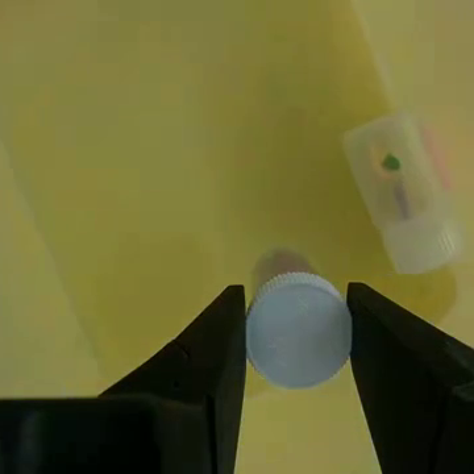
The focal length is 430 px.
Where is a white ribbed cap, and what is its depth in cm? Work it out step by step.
Position in the image: (299, 316)
Edges: (298, 273), (298, 387)
Span in the image = 387 - 273 = 114 px
True span ~ 2.7 cm
Distance from the camera = focal length * true span / span in the image = 430 * 2.7 / 114 = 10.2 cm
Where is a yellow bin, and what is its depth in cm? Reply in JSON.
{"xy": [95, 138], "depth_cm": 19.0}
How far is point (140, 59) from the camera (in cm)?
18.9
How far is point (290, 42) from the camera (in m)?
0.189
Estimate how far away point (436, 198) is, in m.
0.183
